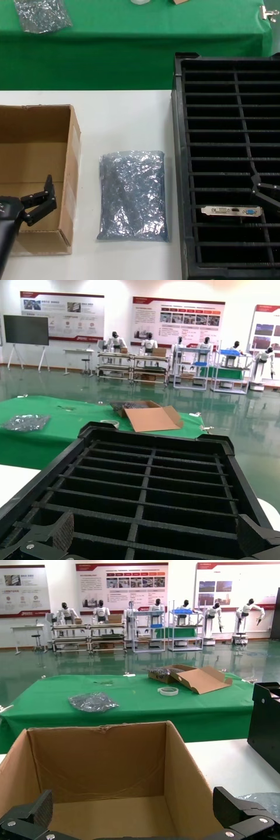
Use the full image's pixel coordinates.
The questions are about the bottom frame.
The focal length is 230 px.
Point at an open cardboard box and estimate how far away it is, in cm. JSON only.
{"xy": [193, 676], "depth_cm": 117.1}
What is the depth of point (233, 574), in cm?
664.2
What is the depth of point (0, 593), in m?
6.379
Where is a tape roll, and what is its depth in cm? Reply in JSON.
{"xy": [167, 691], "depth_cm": 108.3}
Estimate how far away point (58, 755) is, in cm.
38.7
